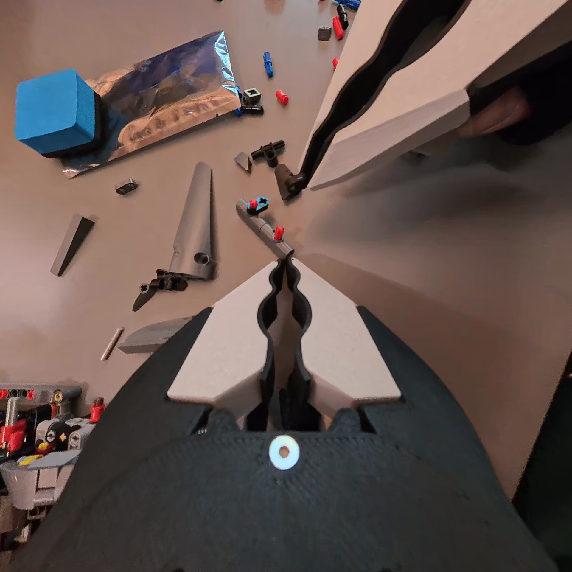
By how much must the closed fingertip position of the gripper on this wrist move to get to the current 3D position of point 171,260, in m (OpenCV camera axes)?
(-0.080, -0.002, 0.015)

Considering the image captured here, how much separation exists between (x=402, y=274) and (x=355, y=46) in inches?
4.24

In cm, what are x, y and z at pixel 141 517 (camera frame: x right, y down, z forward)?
(-2.5, 4.0, 4.1)

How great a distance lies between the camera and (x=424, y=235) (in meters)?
0.144

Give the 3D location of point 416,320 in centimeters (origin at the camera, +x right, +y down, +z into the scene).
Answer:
(7.5, 2.0, 13.8)

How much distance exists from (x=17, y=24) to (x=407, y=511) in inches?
17.18

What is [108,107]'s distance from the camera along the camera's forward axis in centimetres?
19.0

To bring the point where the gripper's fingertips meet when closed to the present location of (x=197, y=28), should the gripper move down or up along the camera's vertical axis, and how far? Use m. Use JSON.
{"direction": "up", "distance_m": 0.191}

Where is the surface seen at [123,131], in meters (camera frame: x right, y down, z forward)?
(-0.124, -0.118, 0.183)

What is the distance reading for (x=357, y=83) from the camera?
0.310ft

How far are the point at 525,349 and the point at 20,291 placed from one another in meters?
0.336

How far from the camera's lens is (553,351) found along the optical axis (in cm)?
12.6

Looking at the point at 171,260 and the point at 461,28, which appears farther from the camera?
the point at 171,260

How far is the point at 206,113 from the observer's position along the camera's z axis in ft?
0.557

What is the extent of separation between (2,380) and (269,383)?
0.742 ft

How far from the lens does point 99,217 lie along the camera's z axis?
0.182 meters

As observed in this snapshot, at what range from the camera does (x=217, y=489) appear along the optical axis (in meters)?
0.044

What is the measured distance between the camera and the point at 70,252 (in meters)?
0.176

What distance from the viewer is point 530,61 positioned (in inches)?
2.46

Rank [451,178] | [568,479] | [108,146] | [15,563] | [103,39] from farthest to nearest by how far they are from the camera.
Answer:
[103,39] > [108,146] > [451,178] > [568,479] > [15,563]

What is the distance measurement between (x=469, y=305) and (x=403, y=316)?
1.42 inches

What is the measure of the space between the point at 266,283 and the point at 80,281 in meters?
0.157

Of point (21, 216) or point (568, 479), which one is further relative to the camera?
point (21, 216)

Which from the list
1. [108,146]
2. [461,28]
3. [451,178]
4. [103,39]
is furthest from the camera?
[103,39]

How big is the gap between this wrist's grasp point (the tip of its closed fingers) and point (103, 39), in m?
0.258

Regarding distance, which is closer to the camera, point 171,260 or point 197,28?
point 171,260

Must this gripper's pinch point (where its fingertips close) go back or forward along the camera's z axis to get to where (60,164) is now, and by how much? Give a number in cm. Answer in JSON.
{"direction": "forward", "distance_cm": 4.3}
